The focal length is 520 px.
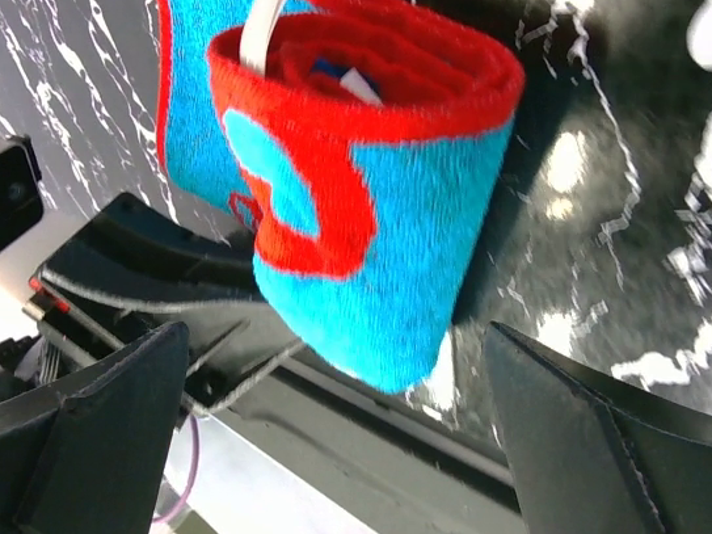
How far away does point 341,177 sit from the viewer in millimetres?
131

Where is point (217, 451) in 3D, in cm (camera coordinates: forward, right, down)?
(58.3, -16.0, 21.2)

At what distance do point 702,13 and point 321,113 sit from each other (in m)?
0.086

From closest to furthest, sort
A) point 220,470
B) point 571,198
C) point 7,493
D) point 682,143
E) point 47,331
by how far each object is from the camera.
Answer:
point 7,493
point 682,143
point 571,198
point 47,331
point 220,470

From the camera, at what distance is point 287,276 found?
169 millimetres

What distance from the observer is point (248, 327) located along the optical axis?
0.727 ft

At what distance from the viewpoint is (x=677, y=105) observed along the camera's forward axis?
4.89 inches

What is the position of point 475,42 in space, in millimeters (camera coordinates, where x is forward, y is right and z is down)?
(139, 32, -61)

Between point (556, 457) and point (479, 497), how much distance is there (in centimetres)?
18.9

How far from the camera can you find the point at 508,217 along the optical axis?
171 mm

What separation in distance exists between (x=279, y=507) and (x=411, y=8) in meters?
0.502

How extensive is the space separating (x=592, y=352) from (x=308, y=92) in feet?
0.420

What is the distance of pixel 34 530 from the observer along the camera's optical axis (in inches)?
2.84

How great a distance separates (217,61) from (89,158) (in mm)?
297

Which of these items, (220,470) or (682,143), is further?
(220,470)

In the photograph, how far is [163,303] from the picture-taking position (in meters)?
0.211

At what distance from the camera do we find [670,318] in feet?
0.501

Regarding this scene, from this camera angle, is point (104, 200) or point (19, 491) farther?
point (104, 200)

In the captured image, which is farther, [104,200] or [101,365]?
[104,200]

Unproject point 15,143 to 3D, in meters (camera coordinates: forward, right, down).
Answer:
(0.211, -0.145, -0.052)

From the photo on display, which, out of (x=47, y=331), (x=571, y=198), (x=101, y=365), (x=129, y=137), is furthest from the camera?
(x=129, y=137)

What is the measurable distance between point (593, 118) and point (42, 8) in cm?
33.1

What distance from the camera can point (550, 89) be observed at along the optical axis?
141 millimetres
